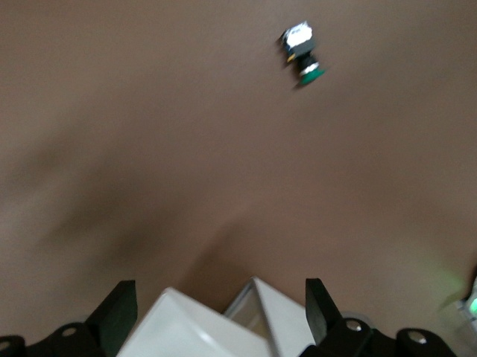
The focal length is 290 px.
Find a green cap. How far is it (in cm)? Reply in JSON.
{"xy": [307, 78], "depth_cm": 42.1}
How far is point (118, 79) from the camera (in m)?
0.413
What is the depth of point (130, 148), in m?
0.436
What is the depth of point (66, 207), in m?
0.443
